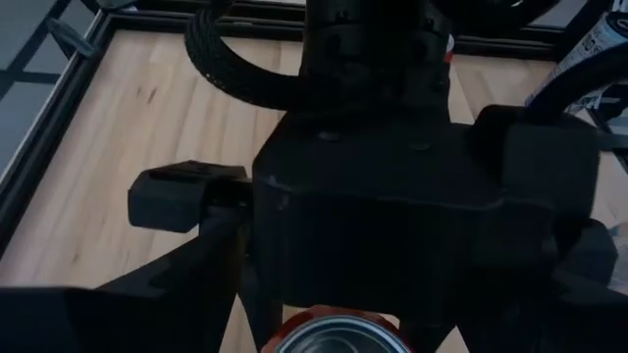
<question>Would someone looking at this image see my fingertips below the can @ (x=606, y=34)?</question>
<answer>yes</answer>
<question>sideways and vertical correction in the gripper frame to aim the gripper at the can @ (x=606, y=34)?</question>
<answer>11.4 in right; 3.3 in up</answer>
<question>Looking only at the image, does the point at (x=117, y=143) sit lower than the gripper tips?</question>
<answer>no</answer>
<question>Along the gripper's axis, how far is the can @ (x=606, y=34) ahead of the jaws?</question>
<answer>10.3 in</answer>
